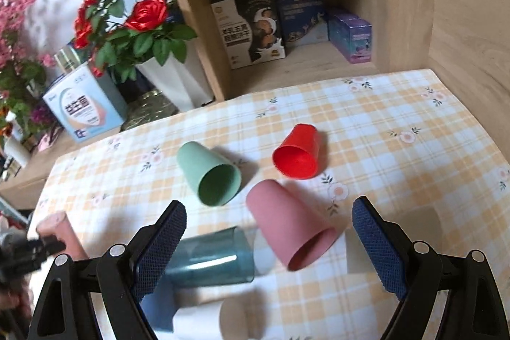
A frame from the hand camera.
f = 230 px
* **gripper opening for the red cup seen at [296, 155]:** 6 centimetres
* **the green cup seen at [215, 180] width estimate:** 6 centimetres
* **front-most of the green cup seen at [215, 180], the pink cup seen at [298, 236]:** the pink cup
